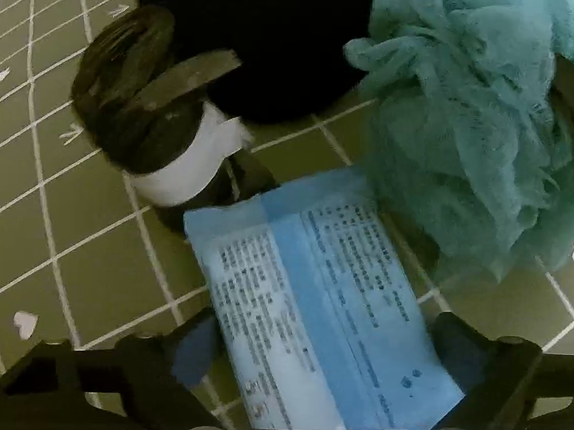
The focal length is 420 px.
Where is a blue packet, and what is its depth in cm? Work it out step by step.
Position in the image: (327, 340)
Endpoints: (228, 351), (411, 290)
Apparent size = sqrt((411 - 228)^2 + (351 - 290)^2) = 193 px
Physical size: about 6.4 cm
Distance = focal length * physical size / apparent size = 420 * 6.4 / 193 = 13.9 cm
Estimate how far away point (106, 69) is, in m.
0.101
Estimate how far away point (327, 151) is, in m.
0.183
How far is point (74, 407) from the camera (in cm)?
6.1
